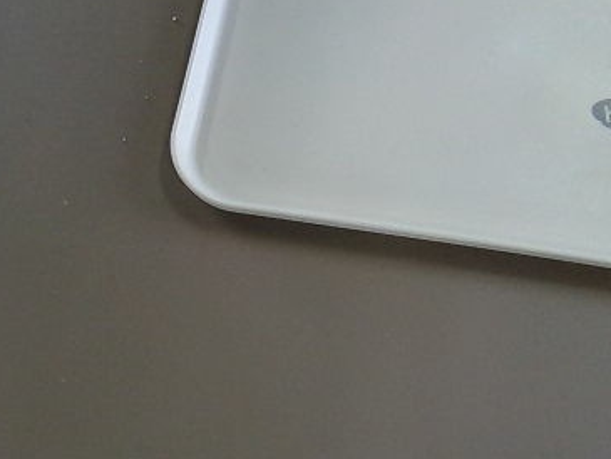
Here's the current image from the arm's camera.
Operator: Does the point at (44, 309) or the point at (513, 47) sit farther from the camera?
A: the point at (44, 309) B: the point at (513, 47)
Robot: B: the point at (513, 47)
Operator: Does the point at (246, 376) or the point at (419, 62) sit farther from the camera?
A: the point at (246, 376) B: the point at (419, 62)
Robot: B: the point at (419, 62)
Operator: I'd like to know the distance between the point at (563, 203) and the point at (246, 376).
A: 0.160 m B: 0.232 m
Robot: A: 0.160 m
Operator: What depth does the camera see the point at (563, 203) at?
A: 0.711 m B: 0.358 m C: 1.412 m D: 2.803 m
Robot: B: 0.358 m
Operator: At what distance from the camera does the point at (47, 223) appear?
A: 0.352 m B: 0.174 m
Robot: A: 0.352 m
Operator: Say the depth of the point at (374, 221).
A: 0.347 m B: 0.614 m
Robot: A: 0.347 m
